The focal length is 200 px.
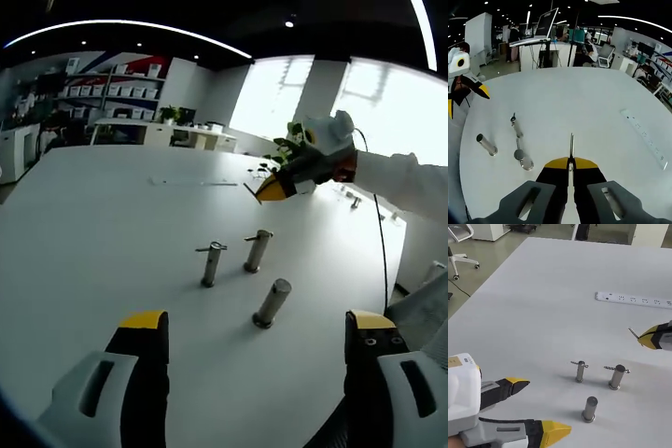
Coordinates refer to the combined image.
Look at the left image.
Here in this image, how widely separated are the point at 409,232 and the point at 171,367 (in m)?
2.463

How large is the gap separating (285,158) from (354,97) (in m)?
2.172

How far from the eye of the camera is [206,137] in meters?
3.346

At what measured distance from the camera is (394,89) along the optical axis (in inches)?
50.55

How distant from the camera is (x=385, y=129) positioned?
1.566 m

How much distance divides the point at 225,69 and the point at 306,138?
5.272 meters

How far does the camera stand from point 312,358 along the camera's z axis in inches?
6.65

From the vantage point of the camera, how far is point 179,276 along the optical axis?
9.84 inches

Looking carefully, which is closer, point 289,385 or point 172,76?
point 289,385

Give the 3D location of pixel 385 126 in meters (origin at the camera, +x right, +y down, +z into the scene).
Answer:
(1.868, -1.209, 1.545)

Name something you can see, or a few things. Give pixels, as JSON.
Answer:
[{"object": "white sleeve", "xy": [428, 187]}]

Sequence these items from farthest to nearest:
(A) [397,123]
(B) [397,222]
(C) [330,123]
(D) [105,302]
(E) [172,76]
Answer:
(E) [172,76]
(A) [397,123]
(B) [397,222]
(C) [330,123]
(D) [105,302]

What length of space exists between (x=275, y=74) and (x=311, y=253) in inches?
151.54

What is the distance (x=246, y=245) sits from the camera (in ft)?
1.151

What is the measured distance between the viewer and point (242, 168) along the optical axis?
92.3 centimetres

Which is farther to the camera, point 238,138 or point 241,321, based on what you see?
point 238,138

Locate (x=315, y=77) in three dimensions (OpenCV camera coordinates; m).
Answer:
(1.275, -2.277, 2.157)

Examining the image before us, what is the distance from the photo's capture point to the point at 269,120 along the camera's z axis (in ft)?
10.173
